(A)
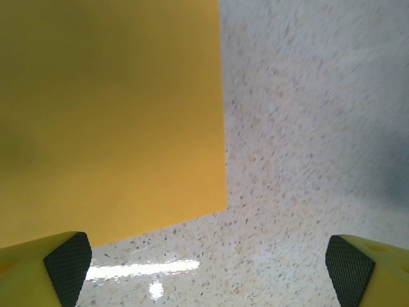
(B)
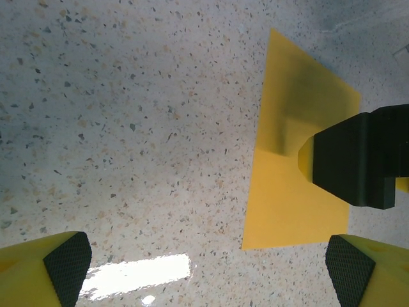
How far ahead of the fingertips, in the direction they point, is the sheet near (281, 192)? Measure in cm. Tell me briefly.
12.2 centimetres ahead.

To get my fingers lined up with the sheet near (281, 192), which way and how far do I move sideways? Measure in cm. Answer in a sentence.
It's 6.8 centimetres to the right.

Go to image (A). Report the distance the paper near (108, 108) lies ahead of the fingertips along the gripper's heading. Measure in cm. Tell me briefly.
The paper near (108, 108): 6.8 centimetres.

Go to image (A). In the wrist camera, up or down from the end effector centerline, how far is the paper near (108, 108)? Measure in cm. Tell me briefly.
Target offset 3.1 centimetres up.

